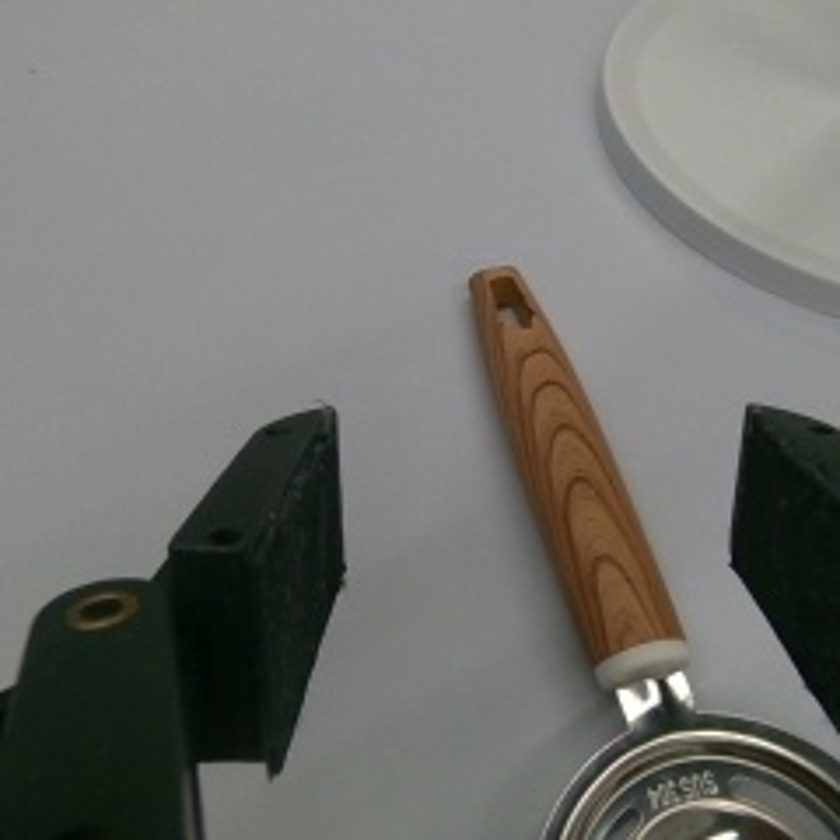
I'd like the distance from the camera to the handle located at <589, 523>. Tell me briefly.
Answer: 168 mm, roughly.
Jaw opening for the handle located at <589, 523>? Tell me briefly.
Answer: About 21 mm, judging by the image.
